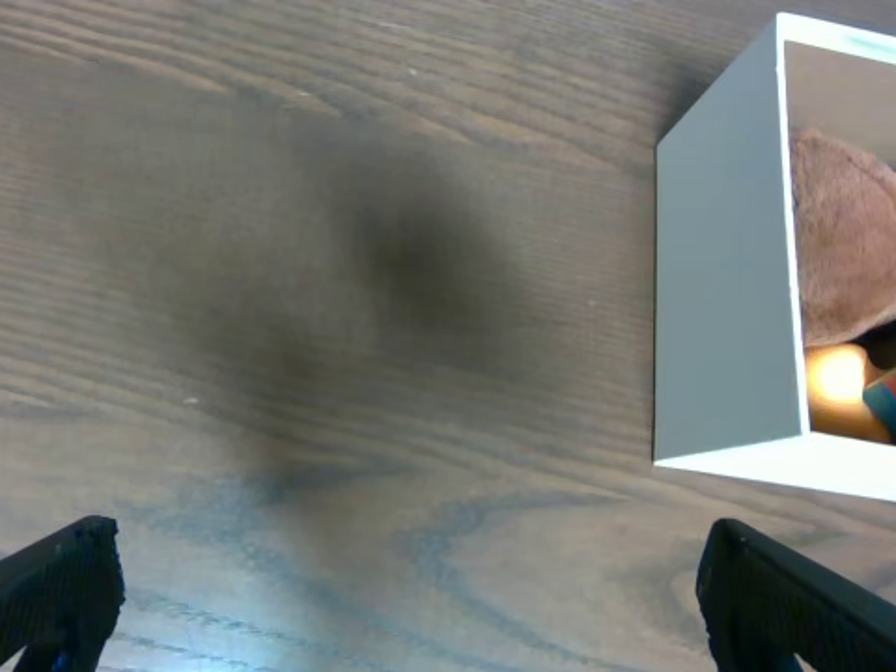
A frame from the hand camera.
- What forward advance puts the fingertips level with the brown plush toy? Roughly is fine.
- 7 in.
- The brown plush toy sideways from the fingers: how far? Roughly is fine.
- Right: 8 in.
